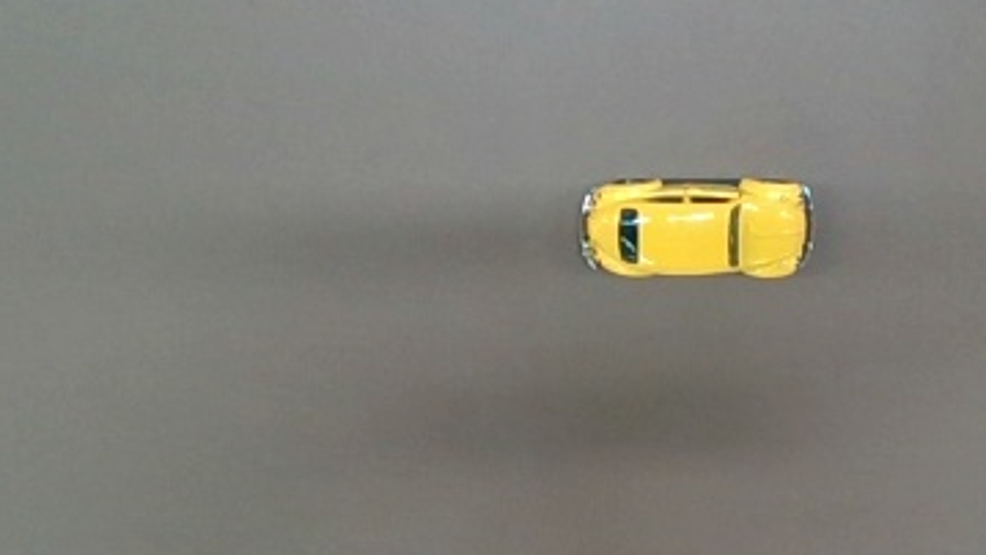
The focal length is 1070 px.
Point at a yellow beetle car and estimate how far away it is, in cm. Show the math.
Pixel: (646, 226)
Edge pixels: (580, 228), (811, 228)
Size in the image = 811 - 580 = 231 px
Real size: about 11.0 cm
Depth = focal length * real size / size in the image = 1070 * 11.0 / 231 = 51.0 cm
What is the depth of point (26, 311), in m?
0.53
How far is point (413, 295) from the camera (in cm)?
53.5
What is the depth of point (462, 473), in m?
0.56
